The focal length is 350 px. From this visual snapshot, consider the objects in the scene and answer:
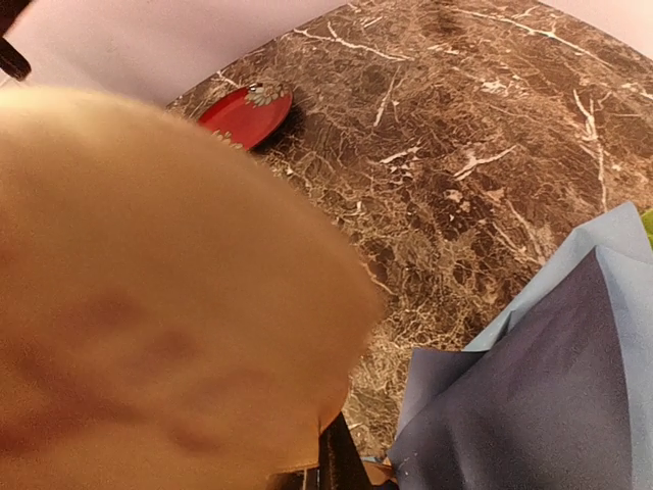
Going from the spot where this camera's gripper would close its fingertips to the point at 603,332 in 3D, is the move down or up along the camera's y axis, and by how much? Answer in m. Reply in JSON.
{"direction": "up", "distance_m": 0.021}

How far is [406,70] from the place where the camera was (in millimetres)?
381

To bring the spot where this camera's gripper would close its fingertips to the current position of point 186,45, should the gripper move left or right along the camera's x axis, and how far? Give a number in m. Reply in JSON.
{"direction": "left", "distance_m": 0.245}

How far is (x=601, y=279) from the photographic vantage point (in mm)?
109

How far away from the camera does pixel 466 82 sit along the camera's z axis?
1.107 ft

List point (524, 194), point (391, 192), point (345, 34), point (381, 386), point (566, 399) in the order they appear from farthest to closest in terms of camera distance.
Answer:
1. point (345, 34)
2. point (391, 192)
3. point (524, 194)
4. point (381, 386)
5. point (566, 399)

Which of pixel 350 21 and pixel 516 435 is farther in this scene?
pixel 350 21

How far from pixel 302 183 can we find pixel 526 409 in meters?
0.285

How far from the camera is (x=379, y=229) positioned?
283 mm

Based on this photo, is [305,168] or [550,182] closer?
[550,182]

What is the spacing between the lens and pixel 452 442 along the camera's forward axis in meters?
0.112

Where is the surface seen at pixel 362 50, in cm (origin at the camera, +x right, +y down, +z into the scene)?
(6.4, -27.6, 43.9)

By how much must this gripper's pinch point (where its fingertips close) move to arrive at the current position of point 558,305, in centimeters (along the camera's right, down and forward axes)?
(10.0, -2.7, 2.6)

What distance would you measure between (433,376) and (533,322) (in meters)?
0.051

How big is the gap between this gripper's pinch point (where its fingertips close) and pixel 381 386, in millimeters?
140

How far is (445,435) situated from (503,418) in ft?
0.085

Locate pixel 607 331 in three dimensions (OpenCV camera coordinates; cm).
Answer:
(10.3, 3.0, 9.2)

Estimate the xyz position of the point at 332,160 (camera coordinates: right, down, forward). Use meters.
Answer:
(0.015, -0.085, 0.343)

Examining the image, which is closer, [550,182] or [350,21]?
[550,182]

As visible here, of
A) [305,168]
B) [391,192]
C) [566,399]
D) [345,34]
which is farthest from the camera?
[345,34]

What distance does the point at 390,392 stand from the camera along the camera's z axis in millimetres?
215

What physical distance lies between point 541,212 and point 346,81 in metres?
0.288

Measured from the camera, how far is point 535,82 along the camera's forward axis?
30.3cm

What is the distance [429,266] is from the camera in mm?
251

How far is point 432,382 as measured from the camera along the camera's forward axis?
144 millimetres

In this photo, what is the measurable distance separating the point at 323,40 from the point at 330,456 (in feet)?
1.870

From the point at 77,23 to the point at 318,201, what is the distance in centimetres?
58.2
